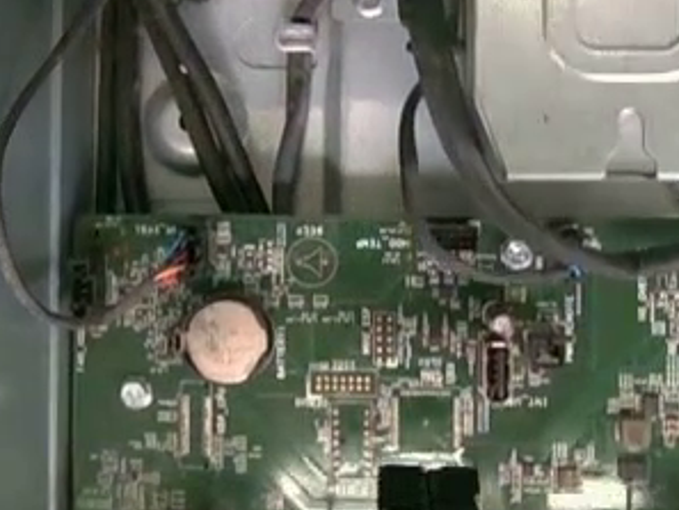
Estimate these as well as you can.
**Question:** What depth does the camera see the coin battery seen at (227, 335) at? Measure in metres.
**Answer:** 0.224 m

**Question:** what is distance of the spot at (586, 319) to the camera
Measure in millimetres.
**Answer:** 223 mm

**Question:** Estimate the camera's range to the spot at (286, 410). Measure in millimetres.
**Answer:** 230 mm

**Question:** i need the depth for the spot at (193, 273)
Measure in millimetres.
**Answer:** 215 mm

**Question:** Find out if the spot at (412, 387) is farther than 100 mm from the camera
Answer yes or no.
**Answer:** yes

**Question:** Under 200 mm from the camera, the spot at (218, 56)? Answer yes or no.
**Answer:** no

